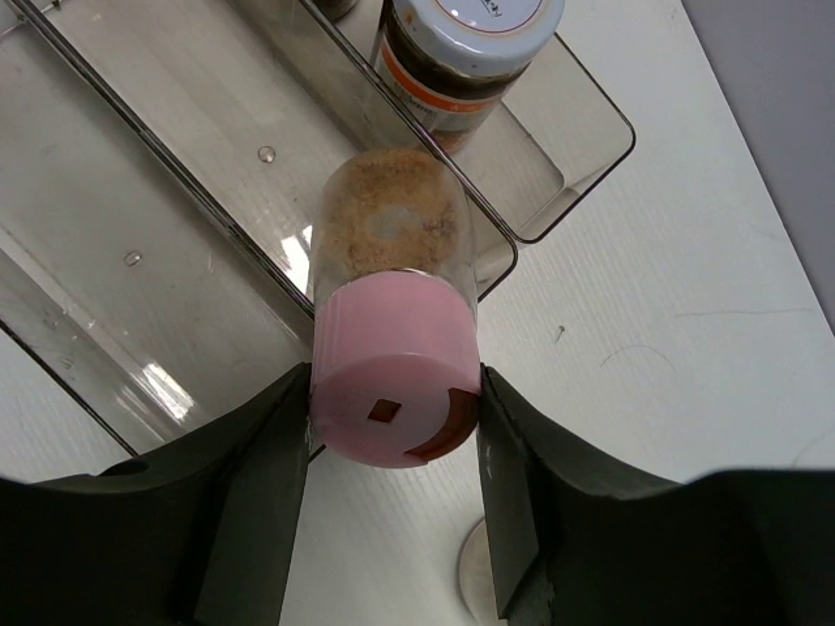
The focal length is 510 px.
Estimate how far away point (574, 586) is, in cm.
6.2
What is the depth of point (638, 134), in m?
0.29
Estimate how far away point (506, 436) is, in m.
0.10
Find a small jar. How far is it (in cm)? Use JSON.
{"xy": [395, 387], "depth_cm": 12.4}
